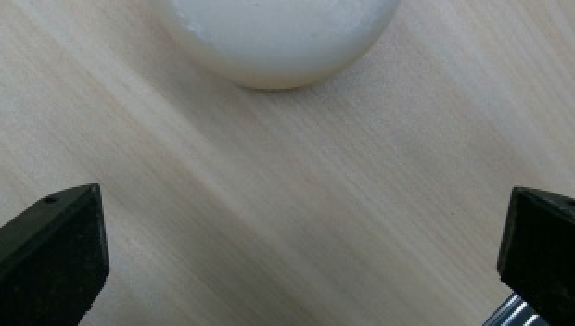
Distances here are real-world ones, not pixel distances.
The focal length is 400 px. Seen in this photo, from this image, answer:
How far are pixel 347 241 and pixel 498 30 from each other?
89 millimetres

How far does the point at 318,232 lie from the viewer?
13.7cm

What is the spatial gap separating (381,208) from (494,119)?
0.051 metres

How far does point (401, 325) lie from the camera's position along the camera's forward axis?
147mm

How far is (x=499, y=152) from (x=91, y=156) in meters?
0.138

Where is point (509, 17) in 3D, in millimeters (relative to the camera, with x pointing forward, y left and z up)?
(143, -76, 50)

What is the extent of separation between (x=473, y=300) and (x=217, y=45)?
130 millimetres

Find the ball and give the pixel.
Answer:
(277, 6)

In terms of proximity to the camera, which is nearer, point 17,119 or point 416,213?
point 17,119

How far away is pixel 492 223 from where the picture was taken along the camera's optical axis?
0.497 ft

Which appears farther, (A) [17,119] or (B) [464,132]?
(B) [464,132]

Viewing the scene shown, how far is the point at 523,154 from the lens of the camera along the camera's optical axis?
5.92 inches

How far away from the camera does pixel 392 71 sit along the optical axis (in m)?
0.136

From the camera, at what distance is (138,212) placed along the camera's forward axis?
12.3 centimetres

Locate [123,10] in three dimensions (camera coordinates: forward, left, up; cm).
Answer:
(11.7, 4.9, 4.5)

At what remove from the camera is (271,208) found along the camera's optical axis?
0.435 ft

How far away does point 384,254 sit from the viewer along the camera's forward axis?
0.143 meters
